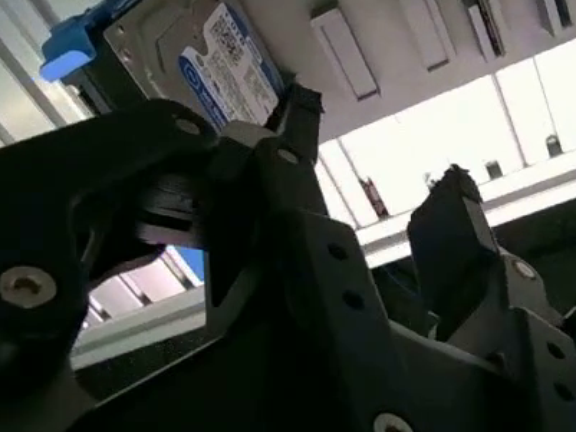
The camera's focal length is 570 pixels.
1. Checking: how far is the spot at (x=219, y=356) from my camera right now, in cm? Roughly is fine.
Approx. 7 cm
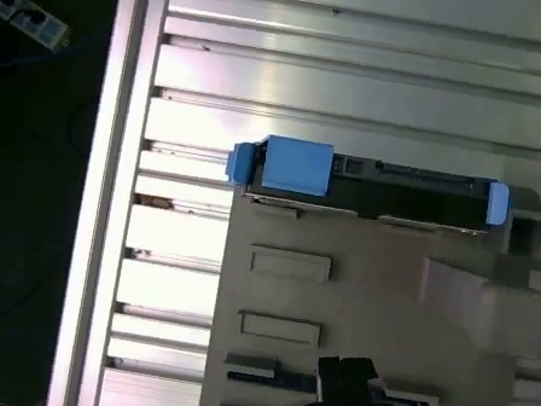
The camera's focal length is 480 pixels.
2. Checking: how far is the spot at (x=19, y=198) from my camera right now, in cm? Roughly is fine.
Approx. 121 cm
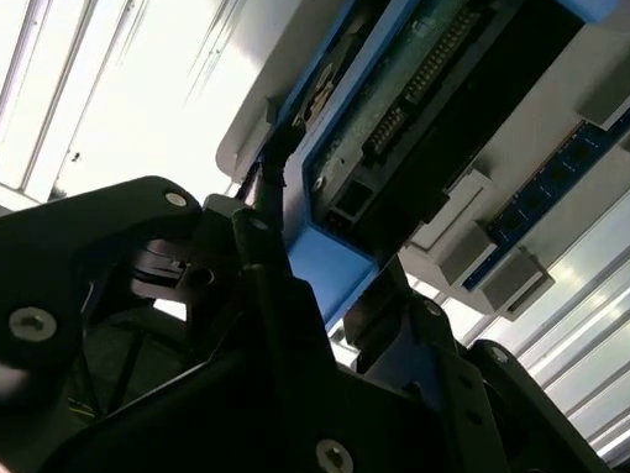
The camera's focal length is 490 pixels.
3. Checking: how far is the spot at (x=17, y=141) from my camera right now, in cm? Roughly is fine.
Approx. 26 cm
